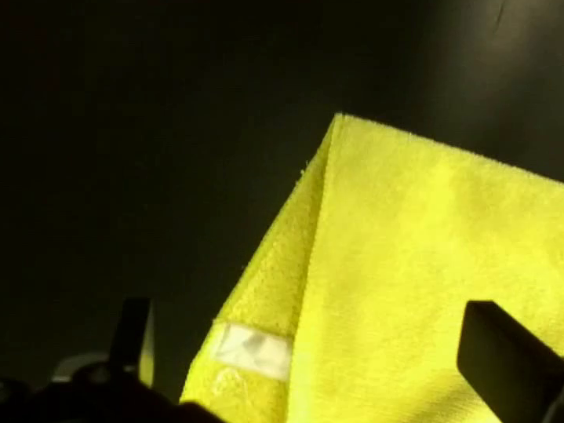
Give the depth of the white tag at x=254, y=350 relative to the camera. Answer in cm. Looks like 26.7 centimetres.
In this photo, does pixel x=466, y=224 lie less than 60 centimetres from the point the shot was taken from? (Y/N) Y
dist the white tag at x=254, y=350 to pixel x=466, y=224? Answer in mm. 109 millimetres or so.
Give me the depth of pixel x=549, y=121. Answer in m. Close to 0.266 metres.
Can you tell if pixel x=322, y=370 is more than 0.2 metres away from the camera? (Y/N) Y
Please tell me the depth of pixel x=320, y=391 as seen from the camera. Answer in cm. The depth is 25.4 centimetres.
